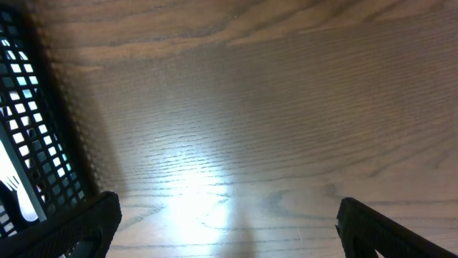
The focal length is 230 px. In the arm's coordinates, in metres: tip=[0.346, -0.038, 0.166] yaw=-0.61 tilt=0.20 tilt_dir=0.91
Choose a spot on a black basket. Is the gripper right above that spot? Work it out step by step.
Black basket: at (37, 132)
Going straight down, the gripper lands at: (226, 122)
Offset right in the image ≈ -0.187 m
Offset up in the image ≈ -0.003 m
Image right, in the arm's axes = (cos(yaw), sin(yaw)) = (cos(-0.61), sin(-0.61)) = (0.820, -0.573)
Image up, in the arm's axes = (-sin(yaw), cos(yaw)) = (0.573, 0.820)
Move = offset right × image right + offset up × image up = -0.187 × (0.820, -0.573) + (-0.003) × (0.573, 0.820) = (-0.155, 0.105) m
Target = tip + move = (0.346, -0.038) + (-0.155, 0.105) = (0.191, 0.067) m
Length of the move = √((-0.155)² + 0.105²) = 0.187 m
Lined up (within 0.02 m)? 0.187 ≥ 0.02, so no
